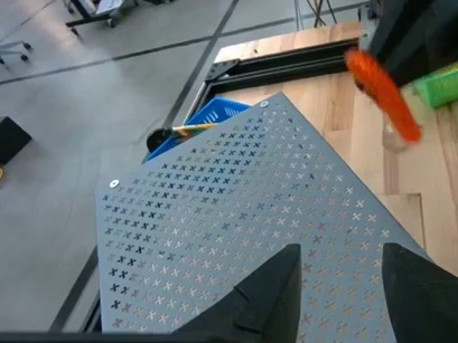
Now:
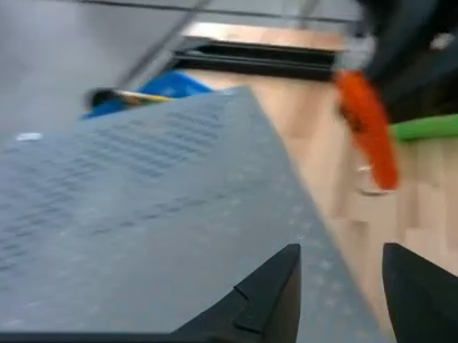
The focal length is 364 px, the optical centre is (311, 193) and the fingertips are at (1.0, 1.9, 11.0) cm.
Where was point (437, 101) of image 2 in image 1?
[443, 51]
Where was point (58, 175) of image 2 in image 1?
[144, 210]
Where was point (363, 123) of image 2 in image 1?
[375, 91]
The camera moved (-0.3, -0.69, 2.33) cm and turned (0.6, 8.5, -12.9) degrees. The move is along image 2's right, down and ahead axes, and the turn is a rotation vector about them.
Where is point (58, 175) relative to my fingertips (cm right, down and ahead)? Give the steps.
Same point in image 1: (144, 210)
Lens distortion: small, but the shift is too small to rely on once the turn is undone
Depth by eye ≈ 25.5 cm
Right of the camera ≈ -17.9 cm
Down from the camera ≈ -1.3 cm
Offset = (right, down, depth) − fingertips = (-17.9, -1.3, 25.5) − (1.0, 1.9, 11.0) = (-18.9, -3.2, 14.5) cm
Is that point where the fingertips would close? no
